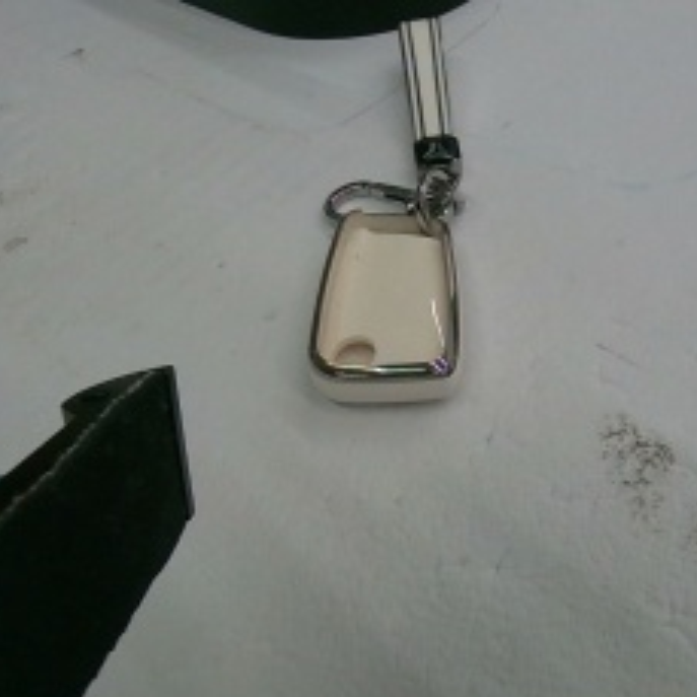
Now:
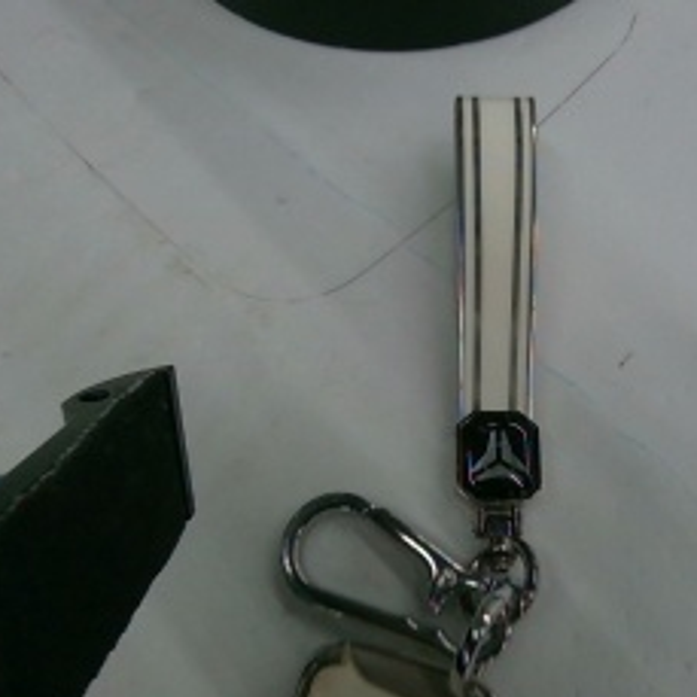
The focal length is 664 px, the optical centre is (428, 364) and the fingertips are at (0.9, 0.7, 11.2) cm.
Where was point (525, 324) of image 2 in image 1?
[444, 96]
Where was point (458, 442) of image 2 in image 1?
[414, 148]
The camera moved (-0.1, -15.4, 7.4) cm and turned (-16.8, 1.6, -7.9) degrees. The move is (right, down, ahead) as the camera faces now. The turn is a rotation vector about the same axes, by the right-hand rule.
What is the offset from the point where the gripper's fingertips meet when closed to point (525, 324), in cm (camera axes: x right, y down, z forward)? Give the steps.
Match in image 1: (444, 96)
Lens distortion: small
Without the rotation = (444, 96) rotated by (16.8, -1.6, 7.9) degrees = (485, -164)
Shift in y = -164 - 324 = -488 px
Pixels from centre = -164 - 364 = -528 px
Depth = (focal length · move down - pixels from centre · move ahead) / shift = (664 · (-15.4) - (-528) · 7.4) / (-488) = (-10225.6 - (-3907.2)) / (-488) = -6318.4 / (-488) = 12.9 cm
Right of the camera = (x - centre x) · depth / focal length = (525 - 428) · 12.9 / 664 = 1.9 cm
Down from the camera = (y - centre y) · depth / focal length = (324 - 364) · 12.9 / 664 = -0.8 cm
From the fingertips = (right, down, depth) - fingertips = (1.9, -0.8, 12.9) - (0.9, 0.7, 11.2) = (1.0, -1.5, 1.7) cm
Would closing now pinch that exact spot? no
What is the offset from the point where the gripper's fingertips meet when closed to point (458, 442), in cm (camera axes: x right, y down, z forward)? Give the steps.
Match in image 1: (414, 148)
Lens distortion: small
Without the rotation = (414, 148) rotated by (16.8, -1.6, 7.9) degrees = (441, -99)
Shift in y = -99 - 442 = -541 px
Pixels from centre = -99 - 364 = -463 px
Depth = (focal length · move down - pixels from centre · move ahead) / shift = (664 · (-15.4) - (-463) · 7.4) / (-541) = (-10225.6 - (-3426.2)) / (-541) = -6799.4 / (-541) = 12.6 cm
Right of the camera = (x - centre x) · depth / focal length = (458 - 428) · 12.6 / 664 = 0.6 cm
Down from the camera = (y - centre y) · depth / focal length = (442 - 364) · 12.6 / 664 = 1.5 cm
From the fingertips = (right, down, depth) - fingertips = (0.6, 1.5, 12.6) - (0.9, 0.7, 11.2) = (-0.3, 0.8, 1.4) cm
Would closing now pinch that exact spot? maybe
